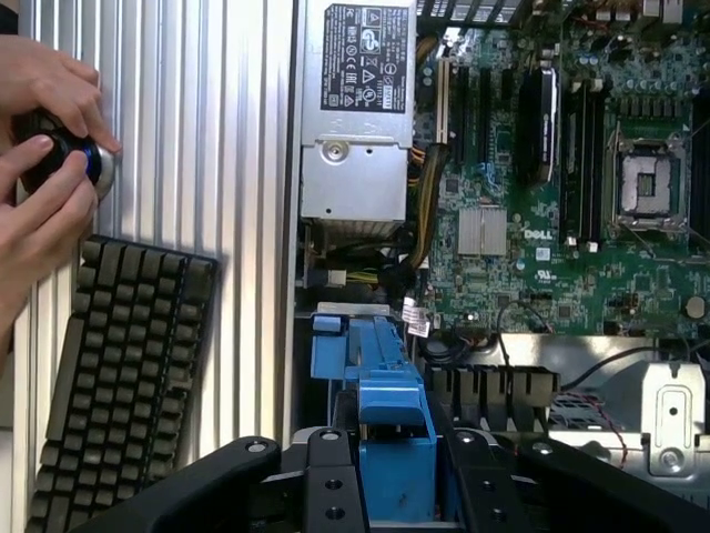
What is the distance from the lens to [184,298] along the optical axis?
403 millimetres

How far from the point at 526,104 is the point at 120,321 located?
0.411m

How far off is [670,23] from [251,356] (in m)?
0.492

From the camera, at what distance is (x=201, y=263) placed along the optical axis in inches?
15.76

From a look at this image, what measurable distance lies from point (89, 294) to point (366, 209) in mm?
290

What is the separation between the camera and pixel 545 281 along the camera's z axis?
16.11 inches

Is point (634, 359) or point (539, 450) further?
point (634, 359)

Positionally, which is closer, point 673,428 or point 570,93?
point 673,428

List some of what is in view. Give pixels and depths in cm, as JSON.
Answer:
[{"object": "black-and-blue knob", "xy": [63, 152], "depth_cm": 37.9}, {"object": "dark keyboard", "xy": [123, 368], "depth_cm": 39.5}, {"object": "power supply", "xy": [355, 111], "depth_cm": 26.0}, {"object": "table", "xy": [234, 133], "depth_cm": 43.2}]

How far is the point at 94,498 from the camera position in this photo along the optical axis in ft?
1.311

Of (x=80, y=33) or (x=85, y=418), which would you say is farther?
(x=80, y=33)

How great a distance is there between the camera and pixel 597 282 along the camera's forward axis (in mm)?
410

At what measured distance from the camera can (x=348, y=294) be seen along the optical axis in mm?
339

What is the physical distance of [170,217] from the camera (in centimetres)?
43.1

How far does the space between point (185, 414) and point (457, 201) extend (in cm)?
32.6

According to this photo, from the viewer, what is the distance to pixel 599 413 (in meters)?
0.370

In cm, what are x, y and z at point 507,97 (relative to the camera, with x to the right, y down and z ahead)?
(14.4, -16.4, 40.8)

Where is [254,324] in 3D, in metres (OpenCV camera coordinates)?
(-0.099, 0.053, 0.432)
